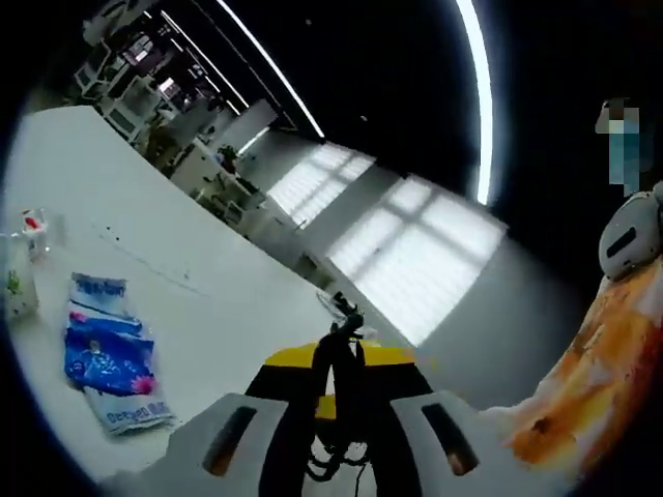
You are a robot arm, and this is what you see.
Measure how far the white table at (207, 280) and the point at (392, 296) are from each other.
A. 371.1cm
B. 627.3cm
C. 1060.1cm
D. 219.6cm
D.
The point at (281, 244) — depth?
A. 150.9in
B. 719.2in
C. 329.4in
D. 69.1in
D.
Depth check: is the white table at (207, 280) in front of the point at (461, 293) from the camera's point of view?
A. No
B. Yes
B.
